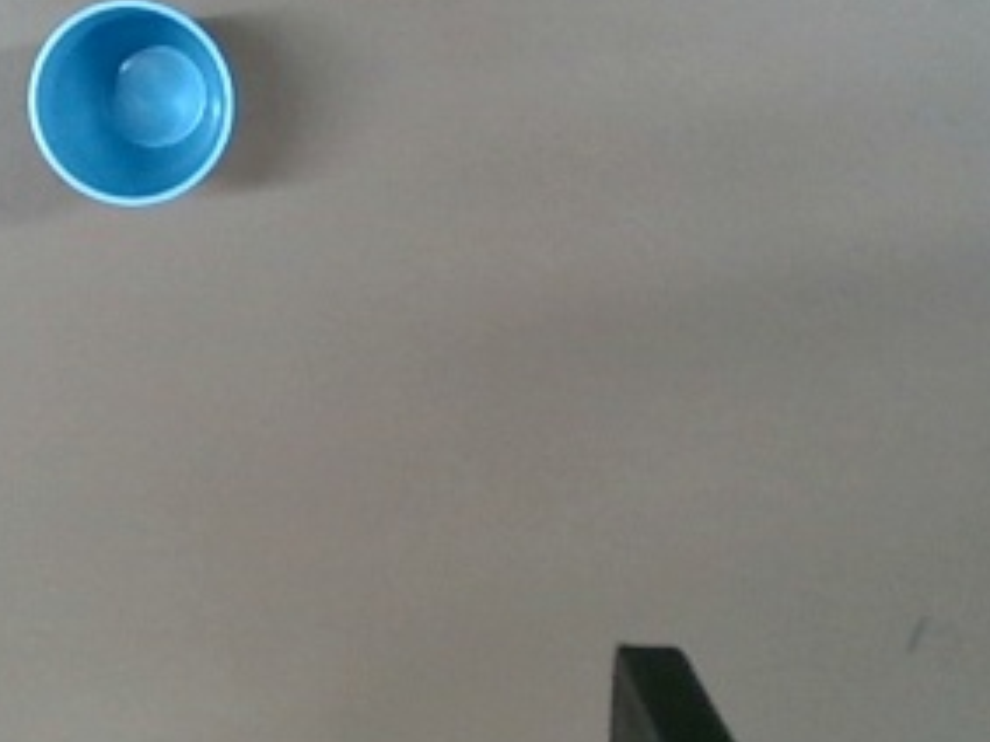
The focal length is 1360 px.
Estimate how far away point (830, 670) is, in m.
0.653
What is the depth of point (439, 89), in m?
0.618
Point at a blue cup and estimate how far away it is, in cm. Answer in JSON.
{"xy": [127, 85], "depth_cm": 60.7}
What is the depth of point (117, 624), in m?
0.640
